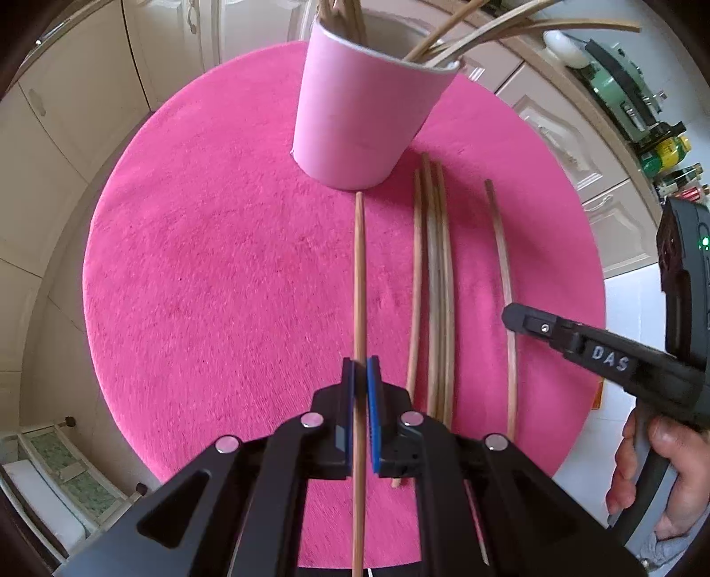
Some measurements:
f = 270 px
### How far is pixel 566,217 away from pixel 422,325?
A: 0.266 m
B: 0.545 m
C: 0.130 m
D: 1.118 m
A: 0.266 m

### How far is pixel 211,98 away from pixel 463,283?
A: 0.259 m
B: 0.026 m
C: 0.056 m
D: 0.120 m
A: 0.259 m

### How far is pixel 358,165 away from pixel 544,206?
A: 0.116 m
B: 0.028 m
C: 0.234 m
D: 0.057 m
C: 0.234 m

